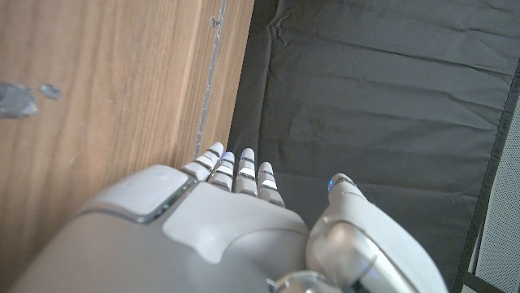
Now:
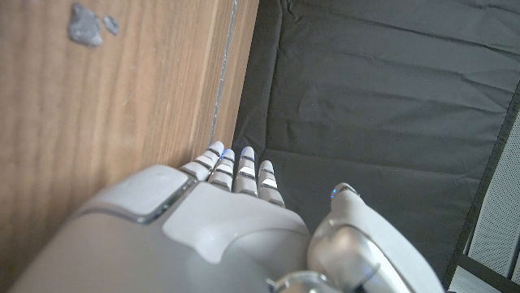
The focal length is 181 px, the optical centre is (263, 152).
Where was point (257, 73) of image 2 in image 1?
[248, 95]
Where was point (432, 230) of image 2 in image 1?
[432, 251]
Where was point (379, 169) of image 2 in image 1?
[373, 188]
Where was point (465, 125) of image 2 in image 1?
[458, 143]
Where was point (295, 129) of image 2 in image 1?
[287, 150]
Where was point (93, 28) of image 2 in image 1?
[24, 100]
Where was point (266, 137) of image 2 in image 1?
[257, 157]
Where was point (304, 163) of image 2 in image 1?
[297, 183]
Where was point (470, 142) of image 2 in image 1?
[464, 159]
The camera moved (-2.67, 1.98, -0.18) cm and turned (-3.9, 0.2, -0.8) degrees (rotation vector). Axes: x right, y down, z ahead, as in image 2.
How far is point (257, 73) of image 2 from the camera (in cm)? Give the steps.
In image 1: (248, 95)
Lens distortion: small, but non-square pixels can throw off triangulation
Estimated depth ≈ 52.1 cm
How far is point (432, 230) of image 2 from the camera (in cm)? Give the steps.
In image 1: (432, 251)
Lens distortion: small, but non-square pixels can throw off triangulation
Estimated depth ≈ 59.3 cm
